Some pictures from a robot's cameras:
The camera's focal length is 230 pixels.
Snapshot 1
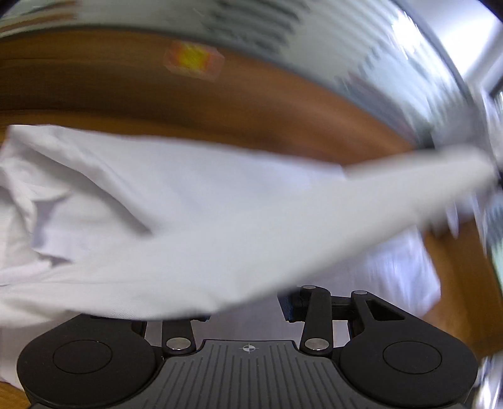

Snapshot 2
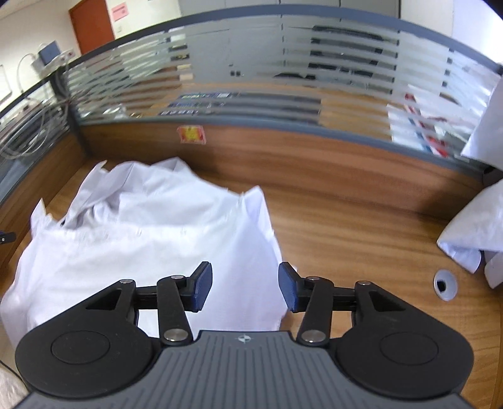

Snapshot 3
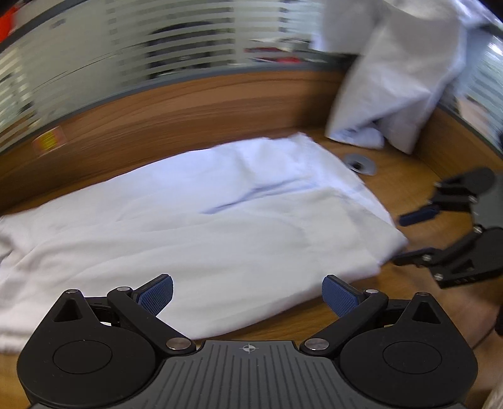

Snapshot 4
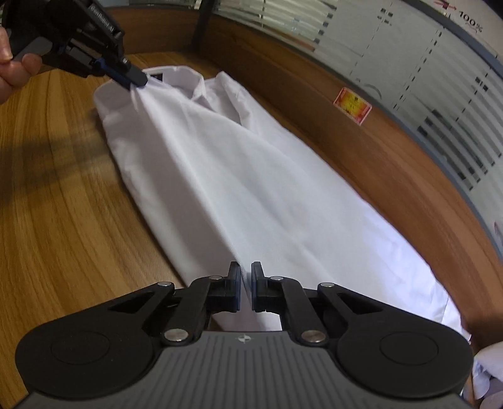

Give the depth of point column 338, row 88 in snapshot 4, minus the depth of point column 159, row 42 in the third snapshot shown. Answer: 2.6 inches.
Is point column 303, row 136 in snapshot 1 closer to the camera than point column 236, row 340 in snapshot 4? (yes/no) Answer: No.
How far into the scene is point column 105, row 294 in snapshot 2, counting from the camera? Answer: 3.0 inches.
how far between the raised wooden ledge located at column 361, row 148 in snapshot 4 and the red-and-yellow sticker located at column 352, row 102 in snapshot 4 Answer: 3.2 inches.
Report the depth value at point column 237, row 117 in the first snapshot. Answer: 12.7 inches.
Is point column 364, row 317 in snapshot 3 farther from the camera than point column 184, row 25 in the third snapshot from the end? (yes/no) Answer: No.
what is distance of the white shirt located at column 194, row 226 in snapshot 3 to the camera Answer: 10.7 inches.
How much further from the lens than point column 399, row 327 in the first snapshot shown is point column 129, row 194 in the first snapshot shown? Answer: 4.8 inches.
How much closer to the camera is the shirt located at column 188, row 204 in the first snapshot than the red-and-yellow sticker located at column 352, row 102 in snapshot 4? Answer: 4.9 inches.
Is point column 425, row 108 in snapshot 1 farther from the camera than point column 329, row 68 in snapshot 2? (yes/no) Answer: Yes.
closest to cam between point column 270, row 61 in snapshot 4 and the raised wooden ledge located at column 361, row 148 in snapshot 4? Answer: The raised wooden ledge located at column 361, row 148 in snapshot 4.
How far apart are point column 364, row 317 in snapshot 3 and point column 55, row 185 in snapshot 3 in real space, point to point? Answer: 20.3 inches.
